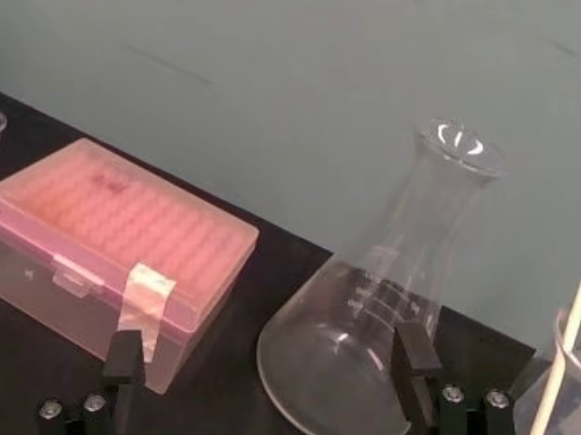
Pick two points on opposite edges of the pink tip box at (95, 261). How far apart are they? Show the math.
Actual size ≈ 9.4 cm
Edge pixels: (55, 329), (150, 172)
Size in pixels = √((150 − 55)² + (329 − 172)²) = 184 px
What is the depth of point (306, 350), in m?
0.296
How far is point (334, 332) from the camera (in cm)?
28.8
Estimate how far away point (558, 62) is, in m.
0.588
